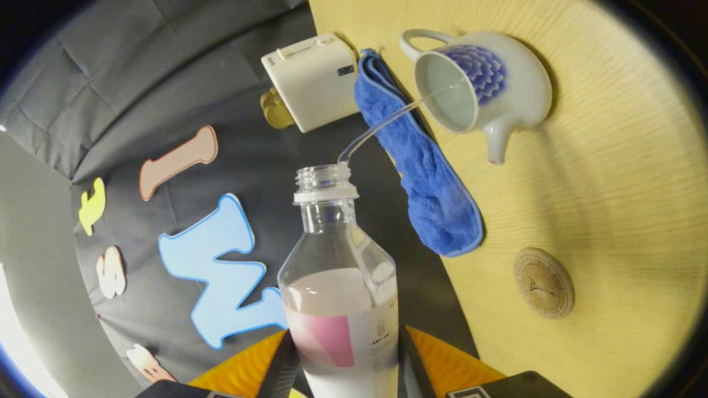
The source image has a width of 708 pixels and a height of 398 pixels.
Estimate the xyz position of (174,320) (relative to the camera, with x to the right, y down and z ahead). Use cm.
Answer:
(-54.0, 40.4, 52.9)

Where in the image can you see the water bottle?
(345, 305)

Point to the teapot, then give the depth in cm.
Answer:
(510,88), 12.3 cm

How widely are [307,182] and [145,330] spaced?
929mm

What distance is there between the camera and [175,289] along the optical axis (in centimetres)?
55.5

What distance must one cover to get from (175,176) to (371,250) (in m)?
0.797

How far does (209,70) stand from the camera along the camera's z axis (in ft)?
2.256

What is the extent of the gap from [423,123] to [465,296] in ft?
1.465

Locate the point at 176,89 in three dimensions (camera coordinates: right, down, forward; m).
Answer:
(-0.659, -0.504, 0.699)

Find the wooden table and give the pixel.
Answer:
(621, 171)

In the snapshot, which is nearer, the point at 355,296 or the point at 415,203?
the point at 355,296

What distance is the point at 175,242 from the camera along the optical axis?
0.588 metres

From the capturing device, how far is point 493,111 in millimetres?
134

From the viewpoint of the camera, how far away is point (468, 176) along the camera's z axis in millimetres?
338

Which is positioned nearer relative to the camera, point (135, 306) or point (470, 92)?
point (470, 92)

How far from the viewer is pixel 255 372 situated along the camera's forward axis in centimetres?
7.6

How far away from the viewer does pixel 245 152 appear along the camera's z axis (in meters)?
0.664

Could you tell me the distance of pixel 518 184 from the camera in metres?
0.236

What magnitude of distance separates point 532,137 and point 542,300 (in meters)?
0.230

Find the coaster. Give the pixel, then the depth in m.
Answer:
(543,282), 0.227 m

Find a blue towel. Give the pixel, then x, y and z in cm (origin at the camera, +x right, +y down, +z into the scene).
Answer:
[424,171], at (12.3, -5.5, 42.6)

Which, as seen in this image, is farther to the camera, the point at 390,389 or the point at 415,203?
the point at 415,203
